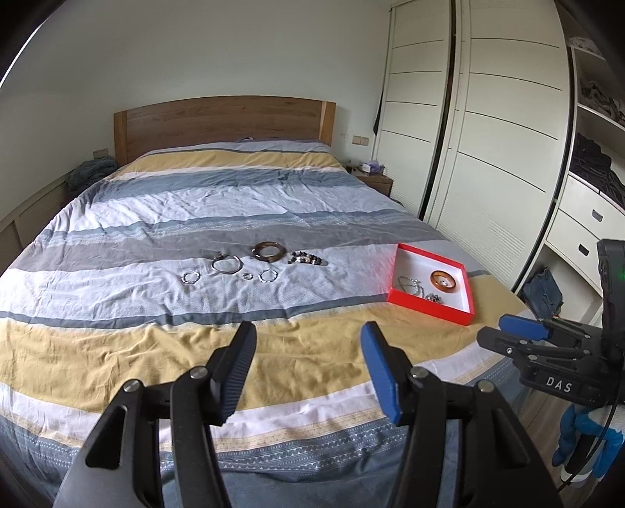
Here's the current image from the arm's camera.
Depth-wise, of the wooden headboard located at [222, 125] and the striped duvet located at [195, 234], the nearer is the striped duvet.
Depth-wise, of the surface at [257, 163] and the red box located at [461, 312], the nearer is the red box located at [461, 312].
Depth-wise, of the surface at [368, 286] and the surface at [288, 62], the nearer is the surface at [368, 286].
